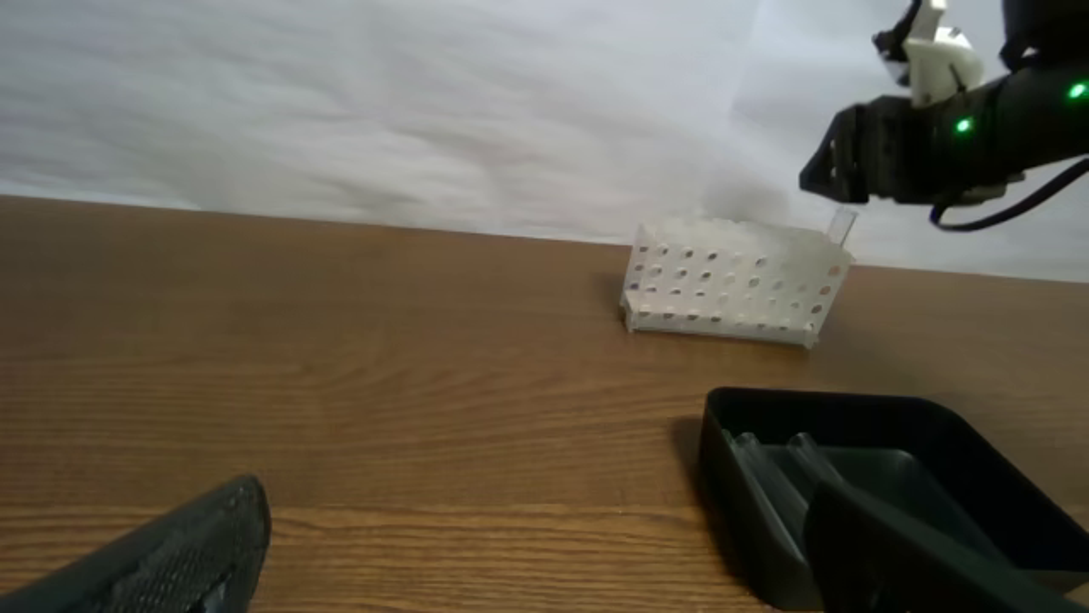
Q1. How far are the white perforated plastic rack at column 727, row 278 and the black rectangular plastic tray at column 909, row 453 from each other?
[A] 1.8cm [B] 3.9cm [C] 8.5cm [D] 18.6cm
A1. D

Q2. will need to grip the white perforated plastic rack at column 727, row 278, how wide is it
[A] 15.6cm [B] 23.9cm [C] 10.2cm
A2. C

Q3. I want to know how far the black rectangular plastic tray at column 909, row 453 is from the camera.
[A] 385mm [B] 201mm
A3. A

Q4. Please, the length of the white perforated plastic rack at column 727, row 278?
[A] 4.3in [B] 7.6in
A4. B

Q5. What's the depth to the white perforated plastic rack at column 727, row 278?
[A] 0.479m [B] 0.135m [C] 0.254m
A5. A

